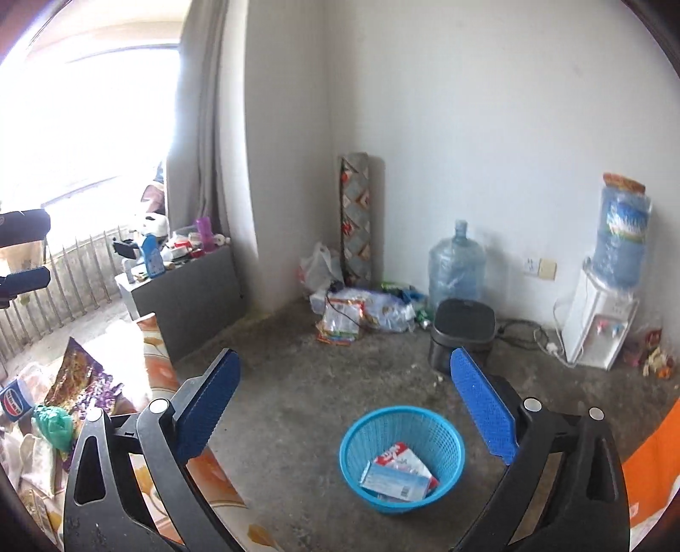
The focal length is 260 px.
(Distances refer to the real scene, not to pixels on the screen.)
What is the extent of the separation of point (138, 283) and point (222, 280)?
43.4 cm

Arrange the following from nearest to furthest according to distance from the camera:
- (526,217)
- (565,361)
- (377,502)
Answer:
(377,502), (565,361), (526,217)

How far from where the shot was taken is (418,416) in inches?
20.12

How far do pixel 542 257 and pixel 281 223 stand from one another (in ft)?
4.200

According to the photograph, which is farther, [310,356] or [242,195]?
[242,195]

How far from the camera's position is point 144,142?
1.255 m

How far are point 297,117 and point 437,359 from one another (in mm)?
1319

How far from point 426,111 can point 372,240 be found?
78.1 cm

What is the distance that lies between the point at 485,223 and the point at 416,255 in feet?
1.370

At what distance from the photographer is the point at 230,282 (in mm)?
1212

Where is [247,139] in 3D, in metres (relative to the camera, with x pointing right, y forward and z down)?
(-0.456, 1.000, -0.634)

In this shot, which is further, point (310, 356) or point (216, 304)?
point (216, 304)

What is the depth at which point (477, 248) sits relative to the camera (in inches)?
39.78

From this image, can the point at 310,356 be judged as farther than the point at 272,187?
No

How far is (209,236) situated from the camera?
3.603 feet

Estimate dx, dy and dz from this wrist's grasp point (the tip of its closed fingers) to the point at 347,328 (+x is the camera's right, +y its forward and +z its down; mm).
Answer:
(-3, 1001, 178)

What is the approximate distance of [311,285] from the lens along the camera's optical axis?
1.365m

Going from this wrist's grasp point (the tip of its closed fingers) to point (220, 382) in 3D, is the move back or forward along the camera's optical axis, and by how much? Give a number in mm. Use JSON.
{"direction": "back", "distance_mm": 44}

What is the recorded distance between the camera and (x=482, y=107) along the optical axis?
874mm

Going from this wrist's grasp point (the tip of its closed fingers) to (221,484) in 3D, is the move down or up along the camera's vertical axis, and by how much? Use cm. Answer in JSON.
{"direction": "down", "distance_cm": 17.1}

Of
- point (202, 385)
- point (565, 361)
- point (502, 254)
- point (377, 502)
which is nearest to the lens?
point (202, 385)

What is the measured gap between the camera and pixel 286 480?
522 mm

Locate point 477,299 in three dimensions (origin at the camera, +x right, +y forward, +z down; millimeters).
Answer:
(577, 1063, 89)

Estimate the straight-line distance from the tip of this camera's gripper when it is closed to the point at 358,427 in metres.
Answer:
0.453

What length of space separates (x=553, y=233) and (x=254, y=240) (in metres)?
1.392

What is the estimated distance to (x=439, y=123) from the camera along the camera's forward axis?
102.9 cm

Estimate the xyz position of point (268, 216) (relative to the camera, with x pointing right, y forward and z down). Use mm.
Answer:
(-386, 1205, -306)
